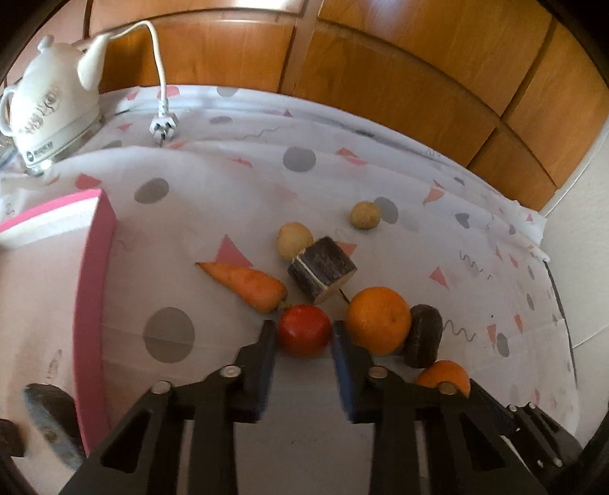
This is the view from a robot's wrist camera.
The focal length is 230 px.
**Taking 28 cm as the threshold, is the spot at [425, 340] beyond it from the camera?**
no

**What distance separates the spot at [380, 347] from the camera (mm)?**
Estimated at 118 mm.

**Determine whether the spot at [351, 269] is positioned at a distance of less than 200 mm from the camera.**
yes

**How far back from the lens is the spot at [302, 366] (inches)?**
Its depth is about 4.7 in.

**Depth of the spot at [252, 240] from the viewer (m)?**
It's 0.155 m away.

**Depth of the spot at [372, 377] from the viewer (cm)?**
The camera is 7.4 cm from the spot at [372, 377].

